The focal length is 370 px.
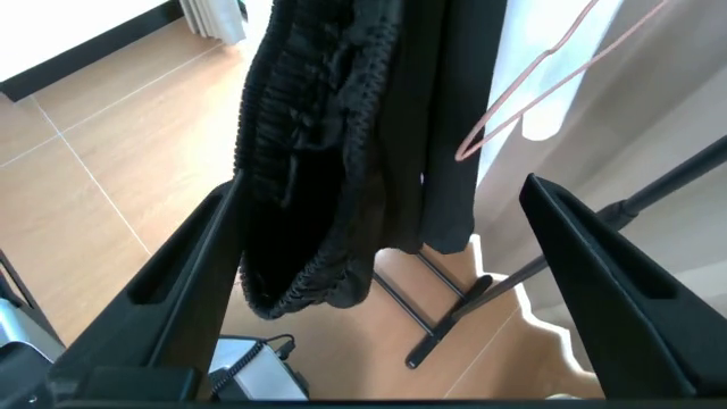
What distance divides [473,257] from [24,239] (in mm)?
1557

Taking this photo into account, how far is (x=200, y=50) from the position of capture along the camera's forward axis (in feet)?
5.50

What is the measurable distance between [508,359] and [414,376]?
0.31 meters

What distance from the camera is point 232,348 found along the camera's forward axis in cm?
90.2

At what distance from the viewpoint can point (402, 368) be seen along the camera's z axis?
114.0cm

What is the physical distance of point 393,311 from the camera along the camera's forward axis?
1.22 m

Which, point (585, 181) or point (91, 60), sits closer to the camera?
point (585, 181)

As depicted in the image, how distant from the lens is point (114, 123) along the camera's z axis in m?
1.48

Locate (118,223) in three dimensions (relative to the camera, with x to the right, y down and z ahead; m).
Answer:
(-0.861, 0.069, 1.299)

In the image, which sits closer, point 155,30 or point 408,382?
point 408,382

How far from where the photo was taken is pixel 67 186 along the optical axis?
4.421 ft

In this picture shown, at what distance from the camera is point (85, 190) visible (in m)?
1.35

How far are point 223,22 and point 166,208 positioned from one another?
787 mm

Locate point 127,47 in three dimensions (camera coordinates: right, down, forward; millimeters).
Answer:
(-1056, -707, 1652)

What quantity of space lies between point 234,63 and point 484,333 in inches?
59.07

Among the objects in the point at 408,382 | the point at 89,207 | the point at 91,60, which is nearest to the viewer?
the point at 408,382

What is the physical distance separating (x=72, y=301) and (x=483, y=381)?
52.17 inches

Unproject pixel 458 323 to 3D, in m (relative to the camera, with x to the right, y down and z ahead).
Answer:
(0.317, 0.391, 1.209)

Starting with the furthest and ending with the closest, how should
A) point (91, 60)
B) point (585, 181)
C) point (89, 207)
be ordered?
point (91, 60) > point (89, 207) > point (585, 181)

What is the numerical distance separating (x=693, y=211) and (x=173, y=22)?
1.97 meters

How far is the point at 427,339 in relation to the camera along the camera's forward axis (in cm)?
115.6

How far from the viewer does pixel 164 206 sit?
4.391 ft

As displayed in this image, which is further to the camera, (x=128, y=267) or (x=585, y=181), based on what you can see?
(x=128, y=267)
